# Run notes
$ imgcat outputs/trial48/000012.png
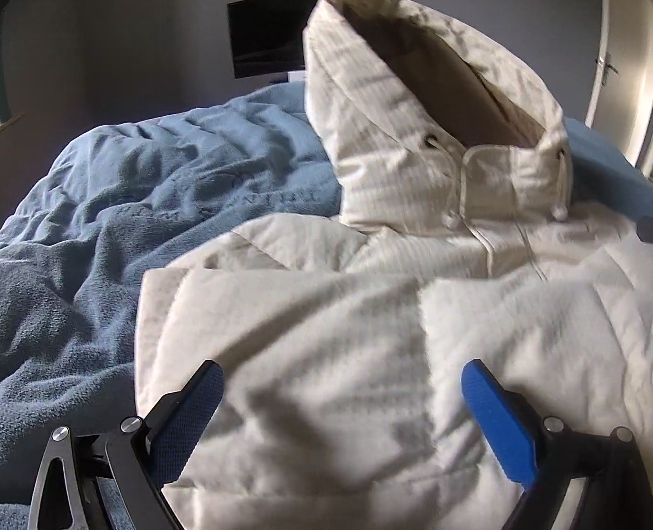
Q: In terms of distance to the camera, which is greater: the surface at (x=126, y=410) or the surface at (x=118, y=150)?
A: The surface at (x=118, y=150).
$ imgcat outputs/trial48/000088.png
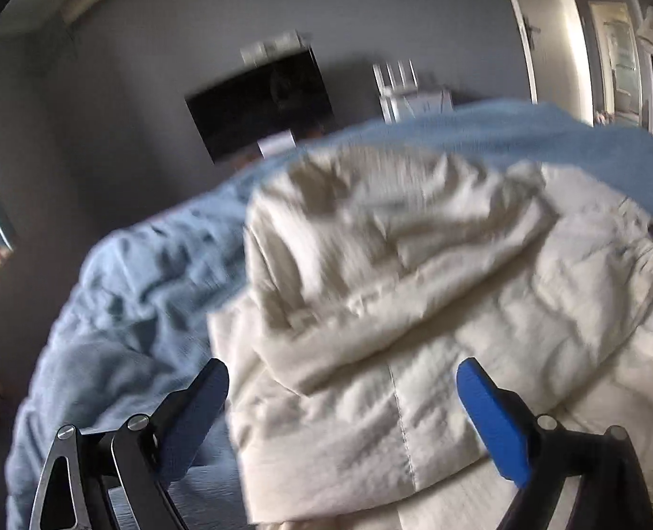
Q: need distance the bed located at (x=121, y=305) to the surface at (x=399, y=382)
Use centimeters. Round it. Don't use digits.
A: Fifty-four centimetres.
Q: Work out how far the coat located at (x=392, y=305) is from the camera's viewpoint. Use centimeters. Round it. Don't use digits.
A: Nineteen centimetres.
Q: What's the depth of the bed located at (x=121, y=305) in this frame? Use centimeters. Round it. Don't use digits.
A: Forty-six centimetres.
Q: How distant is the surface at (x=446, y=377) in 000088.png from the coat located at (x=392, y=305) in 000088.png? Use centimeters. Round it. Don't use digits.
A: Six centimetres.
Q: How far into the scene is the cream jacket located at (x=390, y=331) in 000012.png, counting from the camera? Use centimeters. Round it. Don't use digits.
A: Thirteen centimetres.
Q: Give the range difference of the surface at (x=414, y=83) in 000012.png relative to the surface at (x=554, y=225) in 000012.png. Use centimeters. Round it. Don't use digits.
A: Four centimetres.
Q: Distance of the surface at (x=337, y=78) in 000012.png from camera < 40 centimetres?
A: Yep.
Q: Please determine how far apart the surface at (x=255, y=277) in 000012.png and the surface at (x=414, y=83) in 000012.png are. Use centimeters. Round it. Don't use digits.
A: Twenty-six centimetres.
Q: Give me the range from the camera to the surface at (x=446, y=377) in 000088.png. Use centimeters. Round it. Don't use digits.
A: Sixteen centimetres.
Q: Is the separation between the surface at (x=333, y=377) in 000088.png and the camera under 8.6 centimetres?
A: Nope.
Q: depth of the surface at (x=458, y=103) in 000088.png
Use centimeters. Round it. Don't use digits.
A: One hundred fifty-five centimetres.
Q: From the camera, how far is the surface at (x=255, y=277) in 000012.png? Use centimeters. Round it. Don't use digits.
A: Sixteen centimetres.
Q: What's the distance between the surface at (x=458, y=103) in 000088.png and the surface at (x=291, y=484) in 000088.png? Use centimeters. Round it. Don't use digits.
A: Two hundred five centimetres.
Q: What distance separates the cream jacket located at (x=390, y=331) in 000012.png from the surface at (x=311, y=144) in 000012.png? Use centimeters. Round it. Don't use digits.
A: Thirty-one centimetres.
